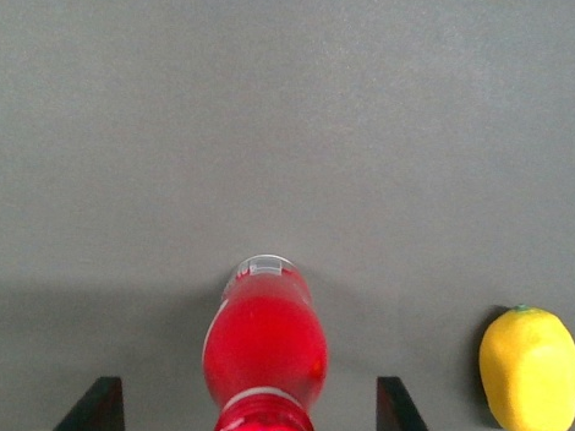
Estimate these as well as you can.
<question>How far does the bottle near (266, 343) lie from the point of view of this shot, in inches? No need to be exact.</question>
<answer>Approximately 6 inches.</answer>
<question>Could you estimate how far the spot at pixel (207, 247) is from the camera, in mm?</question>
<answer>Roughly 291 millimeters from the viewpoint.</answer>
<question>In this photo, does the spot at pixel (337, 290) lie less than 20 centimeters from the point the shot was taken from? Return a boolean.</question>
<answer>false</answer>
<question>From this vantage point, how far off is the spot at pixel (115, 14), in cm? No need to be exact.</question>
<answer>Roughly 28 centimeters.</answer>
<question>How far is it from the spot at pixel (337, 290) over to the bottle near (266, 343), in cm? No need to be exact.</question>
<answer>About 14 centimeters.</answer>
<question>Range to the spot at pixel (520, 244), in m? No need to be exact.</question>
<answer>0.30 meters, roughly.</answer>
